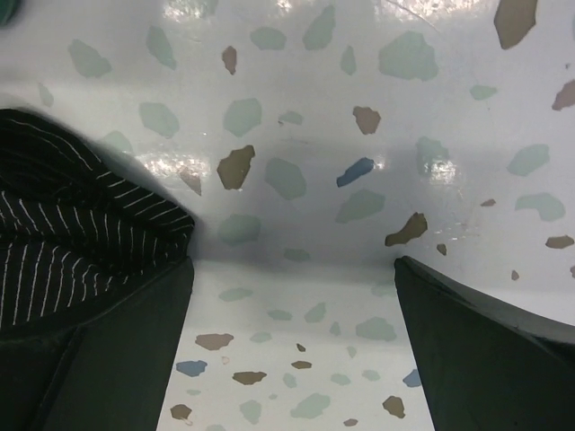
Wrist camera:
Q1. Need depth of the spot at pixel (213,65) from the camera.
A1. 0.12m.

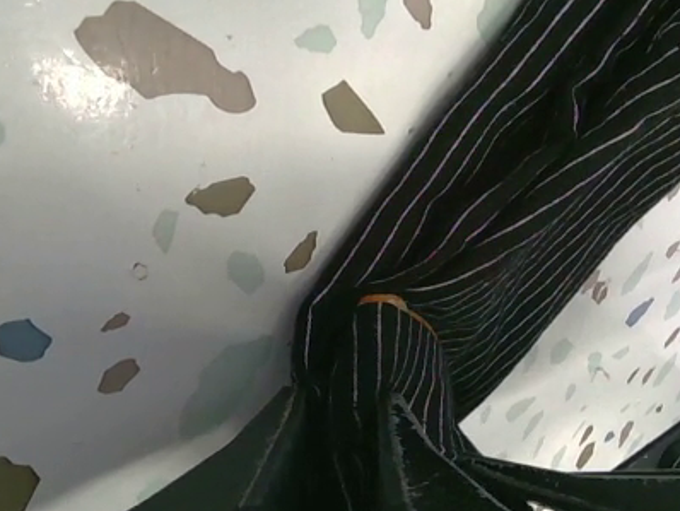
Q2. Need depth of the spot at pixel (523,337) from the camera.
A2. 0.20m.

